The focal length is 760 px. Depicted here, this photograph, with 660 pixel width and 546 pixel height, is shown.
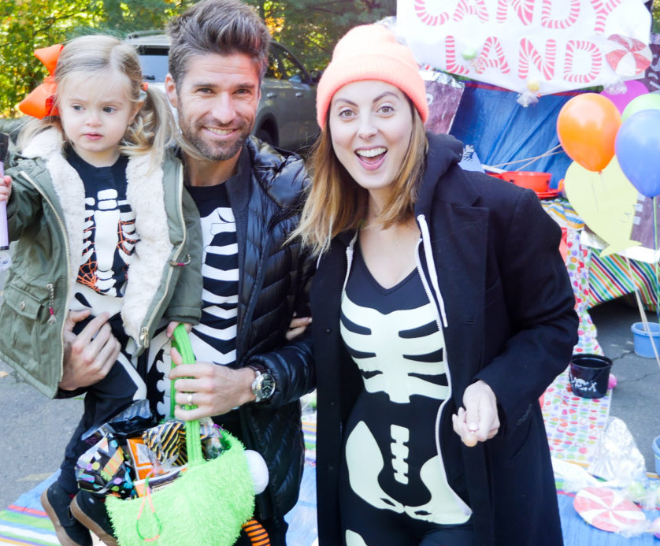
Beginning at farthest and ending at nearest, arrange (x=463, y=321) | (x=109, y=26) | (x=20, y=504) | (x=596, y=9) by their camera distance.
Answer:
1. (x=109, y=26)
2. (x=596, y=9)
3. (x=20, y=504)
4. (x=463, y=321)

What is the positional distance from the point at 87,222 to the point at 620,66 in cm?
449

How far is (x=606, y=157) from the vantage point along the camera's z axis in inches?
167

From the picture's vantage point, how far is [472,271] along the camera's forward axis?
178 centimetres

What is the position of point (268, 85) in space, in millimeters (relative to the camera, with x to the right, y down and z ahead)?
(-776, -2380, 9763)

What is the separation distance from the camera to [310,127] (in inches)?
448

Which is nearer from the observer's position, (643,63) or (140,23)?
(643,63)

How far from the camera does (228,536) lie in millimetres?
1695

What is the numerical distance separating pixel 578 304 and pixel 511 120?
1.92 meters

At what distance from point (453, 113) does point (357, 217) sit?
185 inches

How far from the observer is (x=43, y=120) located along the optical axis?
215cm

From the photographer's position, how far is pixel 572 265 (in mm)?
5282

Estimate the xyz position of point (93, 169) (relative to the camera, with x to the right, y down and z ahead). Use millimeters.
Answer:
(-633, -276, 2047)

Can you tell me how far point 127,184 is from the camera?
6.61ft

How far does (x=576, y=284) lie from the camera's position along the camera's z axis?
17.3ft

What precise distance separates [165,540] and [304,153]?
57.5 inches

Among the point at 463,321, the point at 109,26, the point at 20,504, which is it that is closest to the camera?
the point at 463,321

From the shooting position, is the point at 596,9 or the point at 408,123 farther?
the point at 596,9

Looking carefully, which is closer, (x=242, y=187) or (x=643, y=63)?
(x=242, y=187)

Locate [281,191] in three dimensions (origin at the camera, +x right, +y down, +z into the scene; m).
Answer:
(-0.13, -0.22, 2.07)

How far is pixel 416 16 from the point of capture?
5818 mm

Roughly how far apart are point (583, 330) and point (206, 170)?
12.7 feet

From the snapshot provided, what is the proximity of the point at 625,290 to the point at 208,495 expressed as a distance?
197 inches
